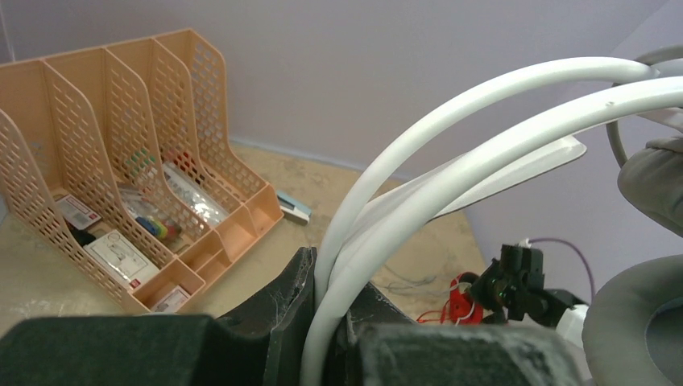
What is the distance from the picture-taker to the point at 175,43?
59.0 centimetres

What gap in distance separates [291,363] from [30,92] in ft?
1.84

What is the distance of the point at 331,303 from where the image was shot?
3.37 inches

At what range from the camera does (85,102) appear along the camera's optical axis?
1.412 feet

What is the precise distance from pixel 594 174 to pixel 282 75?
78.1cm

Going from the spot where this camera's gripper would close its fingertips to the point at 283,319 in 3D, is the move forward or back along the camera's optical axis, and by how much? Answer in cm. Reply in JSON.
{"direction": "back", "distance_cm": 7.3}

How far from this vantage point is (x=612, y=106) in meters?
0.07

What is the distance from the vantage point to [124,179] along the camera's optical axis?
65.7cm

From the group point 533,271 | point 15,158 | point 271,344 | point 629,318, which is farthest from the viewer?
point 533,271

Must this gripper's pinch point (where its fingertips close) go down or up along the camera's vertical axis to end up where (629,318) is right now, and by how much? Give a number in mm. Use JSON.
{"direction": "down", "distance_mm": 31}

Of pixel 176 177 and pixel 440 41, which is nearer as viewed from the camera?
pixel 176 177

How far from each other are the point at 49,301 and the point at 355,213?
622 millimetres

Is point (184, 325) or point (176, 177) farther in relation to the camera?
point (176, 177)

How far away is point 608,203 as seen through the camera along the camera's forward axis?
796 mm

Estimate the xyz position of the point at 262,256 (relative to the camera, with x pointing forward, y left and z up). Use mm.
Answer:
(719, 176, -126)

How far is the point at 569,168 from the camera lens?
89.6 cm

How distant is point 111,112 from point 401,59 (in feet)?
1.89

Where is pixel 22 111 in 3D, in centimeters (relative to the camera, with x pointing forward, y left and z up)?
(44.9, 42.6, 11.1)

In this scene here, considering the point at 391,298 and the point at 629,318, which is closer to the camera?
the point at 629,318

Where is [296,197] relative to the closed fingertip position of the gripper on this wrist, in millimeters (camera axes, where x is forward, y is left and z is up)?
(711, 116, 22)

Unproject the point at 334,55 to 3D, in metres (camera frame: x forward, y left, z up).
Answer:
(0.741, 0.026, 0.302)

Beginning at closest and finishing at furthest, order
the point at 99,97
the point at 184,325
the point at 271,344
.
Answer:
the point at 184,325, the point at 271,344, the point at 99,97

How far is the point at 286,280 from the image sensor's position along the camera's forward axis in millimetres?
104

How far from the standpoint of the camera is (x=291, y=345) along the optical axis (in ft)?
0.24

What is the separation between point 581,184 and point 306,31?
753mm

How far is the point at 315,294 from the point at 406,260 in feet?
2.72

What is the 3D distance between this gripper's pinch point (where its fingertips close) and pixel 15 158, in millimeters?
476
